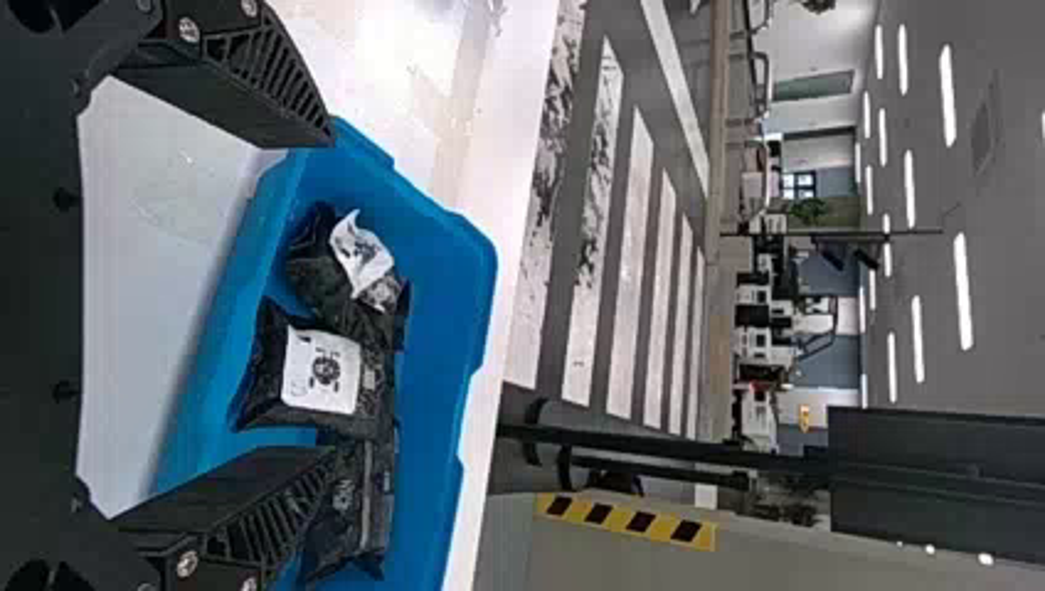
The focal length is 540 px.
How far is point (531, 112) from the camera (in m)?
0.753
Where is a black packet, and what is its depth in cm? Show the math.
Pixel: (370, 326)
Opposite edges: (297, 235), (403, 341)
Apparent size = sqrt((403 - 297)^2 + (341 - 235)^2) = 150 px
Physical size ≈ 11.6 cm
Distance = focal length * physical size / apparent size = 540 * 11.6 / 150 = 41.8 cm
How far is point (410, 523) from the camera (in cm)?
45.2
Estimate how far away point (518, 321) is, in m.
2.328
